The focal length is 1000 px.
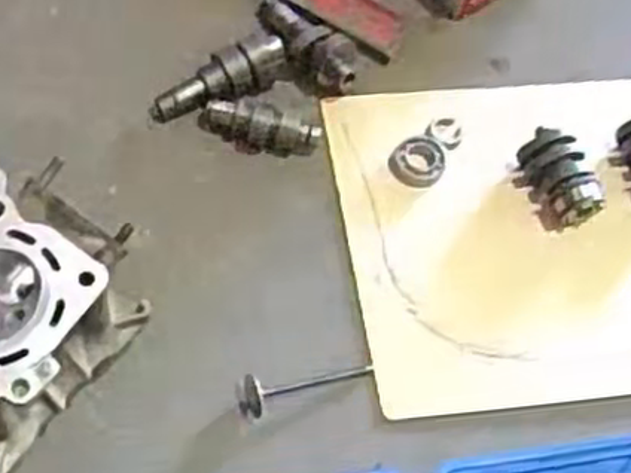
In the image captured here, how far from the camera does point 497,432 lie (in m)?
0.57

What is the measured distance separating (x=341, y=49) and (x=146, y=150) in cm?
14.5

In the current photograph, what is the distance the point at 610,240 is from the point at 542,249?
0.05m

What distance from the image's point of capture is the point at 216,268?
1.987 feet

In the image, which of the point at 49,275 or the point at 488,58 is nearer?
the point at 49,275

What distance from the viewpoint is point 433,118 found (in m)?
0.67

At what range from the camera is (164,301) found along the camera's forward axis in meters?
0.59

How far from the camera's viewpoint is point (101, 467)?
547mm

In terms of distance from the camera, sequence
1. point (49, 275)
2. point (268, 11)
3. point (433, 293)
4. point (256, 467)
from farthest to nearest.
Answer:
point (268, 11) → point (433, 293) → point (256, 467) → point (49, 275)

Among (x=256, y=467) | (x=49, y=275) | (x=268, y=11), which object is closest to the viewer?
(x=49, y=275)

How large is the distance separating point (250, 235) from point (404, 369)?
0.12 metres

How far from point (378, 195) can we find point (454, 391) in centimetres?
13.6

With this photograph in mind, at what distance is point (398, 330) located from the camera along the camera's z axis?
602 millimetres

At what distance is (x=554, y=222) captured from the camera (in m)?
0.65

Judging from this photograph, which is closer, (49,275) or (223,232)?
(49,275)

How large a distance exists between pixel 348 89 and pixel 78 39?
7.36 inches

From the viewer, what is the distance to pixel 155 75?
663 millimetres

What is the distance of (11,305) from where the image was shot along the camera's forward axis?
496 millimetres

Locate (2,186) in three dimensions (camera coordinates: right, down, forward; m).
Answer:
(-0.162, -0.026, 0.510)

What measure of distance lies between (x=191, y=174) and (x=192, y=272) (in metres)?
0.07

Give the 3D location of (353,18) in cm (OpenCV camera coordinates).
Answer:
(2.6, -15.0, 69.5)

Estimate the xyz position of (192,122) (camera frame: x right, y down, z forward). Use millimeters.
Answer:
(-80, -75, 655)
